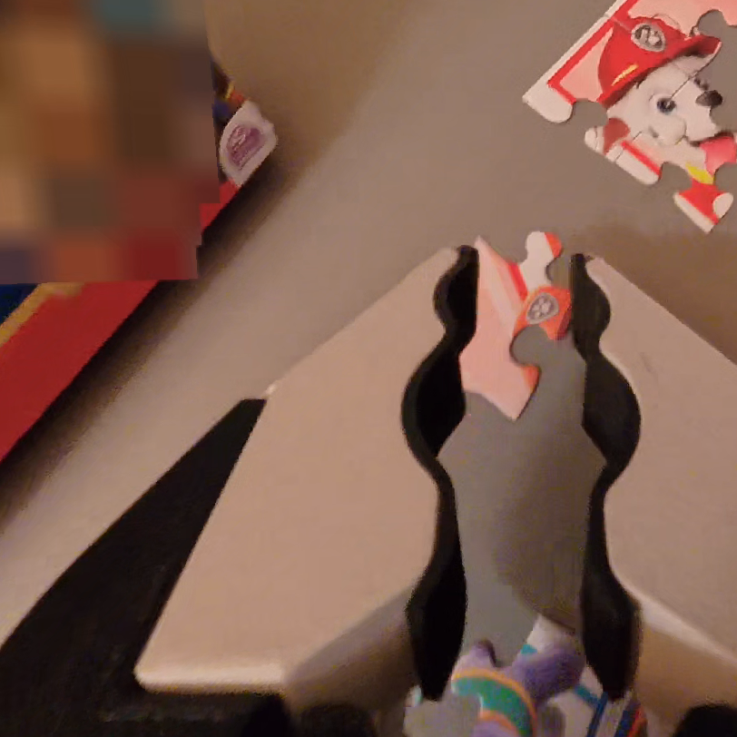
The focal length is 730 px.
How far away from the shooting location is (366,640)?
7.0 cm

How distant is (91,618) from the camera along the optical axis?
7.7 centimetres

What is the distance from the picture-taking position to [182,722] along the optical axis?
6.7 cm

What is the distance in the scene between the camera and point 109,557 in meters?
0.083

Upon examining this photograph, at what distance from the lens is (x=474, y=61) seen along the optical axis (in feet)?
0.683

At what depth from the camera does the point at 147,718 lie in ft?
0.223

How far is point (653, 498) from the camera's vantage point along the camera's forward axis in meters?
0.077
